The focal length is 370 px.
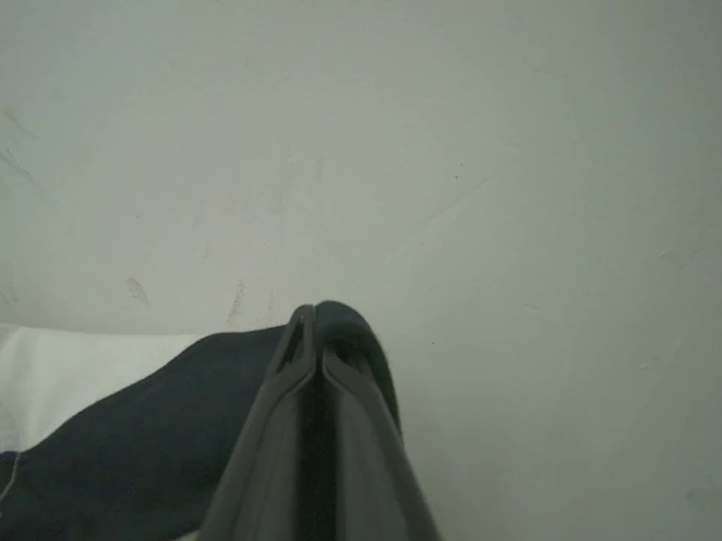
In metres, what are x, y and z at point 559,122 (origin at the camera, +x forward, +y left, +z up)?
(0.154, -0.078, 0.059)

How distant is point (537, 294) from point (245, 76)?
16.2 cm

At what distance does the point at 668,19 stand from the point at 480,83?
6.9cm

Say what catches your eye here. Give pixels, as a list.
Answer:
- garment (144,421)

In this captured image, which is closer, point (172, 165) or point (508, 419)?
point (172, 165)

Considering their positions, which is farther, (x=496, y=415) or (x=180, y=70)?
(x=496, y=415)

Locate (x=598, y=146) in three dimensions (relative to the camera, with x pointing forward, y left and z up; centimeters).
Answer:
(15.6, -9.4, 5.0)

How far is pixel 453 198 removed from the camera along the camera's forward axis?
6.55 inches

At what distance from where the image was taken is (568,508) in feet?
0.71

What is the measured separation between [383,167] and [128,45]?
12.6 cm

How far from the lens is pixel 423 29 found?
14.6 centimetres

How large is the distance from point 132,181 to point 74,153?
0.03m

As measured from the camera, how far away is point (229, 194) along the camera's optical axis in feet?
0.56

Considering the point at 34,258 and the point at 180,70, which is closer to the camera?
the point at 180,70

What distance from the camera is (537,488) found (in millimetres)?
215

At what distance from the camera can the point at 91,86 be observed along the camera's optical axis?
159mm

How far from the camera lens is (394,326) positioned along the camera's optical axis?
18.9 cm

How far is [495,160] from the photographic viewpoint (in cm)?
16.0
